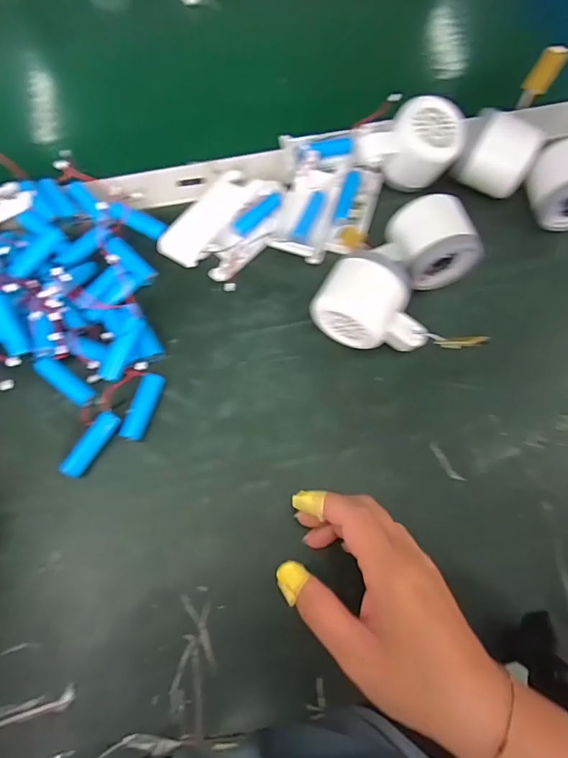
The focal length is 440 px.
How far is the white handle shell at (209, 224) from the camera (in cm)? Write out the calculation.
Edges: (242, 172), (171, 260)
Real size ~ 9.9 cm
Size in the image = sqrt((242 - 171)**2 + (260 - 172)**2) = 113 px
Distance = focal length * real size / size in the image = 440 * 9.9 / 113 = 38.5 cm
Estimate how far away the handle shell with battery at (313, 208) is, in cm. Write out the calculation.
Edges: (345, 163), (308, 263)
Real size ~ 9.3 cm
Size in the image = sqrt((345 - 308)**2 + (263 - 163)**2) = 107 px
Distance = focal length * real size / size in the image = 440 * 9.3 / 107 = 38.2 cm
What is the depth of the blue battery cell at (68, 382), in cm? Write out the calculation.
Edges: (36, 358), (91, 402)
Real size ~ 5.4 cm
Size in the image = sqrt((91 - 36)**2 + (402 - 358)**2) = 70 px
Distance = focal length * real size / size in the image = 440 * 5.4 / 70 = 33.9 cm
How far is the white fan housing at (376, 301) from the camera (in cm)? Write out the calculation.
Edges: (317, 327), (424, 328)
Real size ~ 8.3 cm
Size in the image = sqrt((424 - 317)**2 + (328 - 327)**2) = 107 px
Distance = focal length * real size / size in the image = 440 * 8.3 / 107 = 34.1 cm
